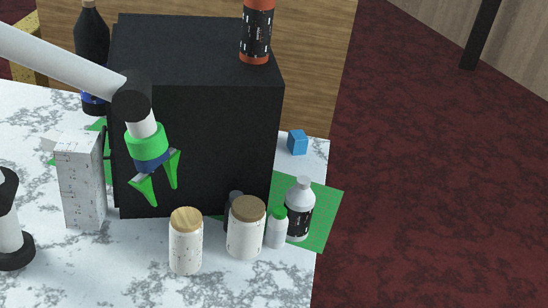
[request] I want to know how far the jar at (185, 241) is from the camera.
[reply] 0.953 m
[request] distance from camera to the spot at pixel (208, 199)?
[reply] 1.128 m
[request] Between the box at (81, 178) and the block at (297, 142), what's closest to the camera?
[reply] The box
[request] Camera-to-spot at pixel (490, 230) range?
[reply] 2.310 m
[request] Compute the depth of the bottle at (299, 209) in camera coordinates.
[reply] 1.066 m
[request] Camera distance of the spot at pixel (107, 272)?
[reply] 1.002 m
[request] From the jar at (185, 241), how far is the box at (81, 178)?
[reply] 0.240 m
[request] What's the distance to the spot at pixel (53, 237) from the camera position?
[reply] 1.057 m
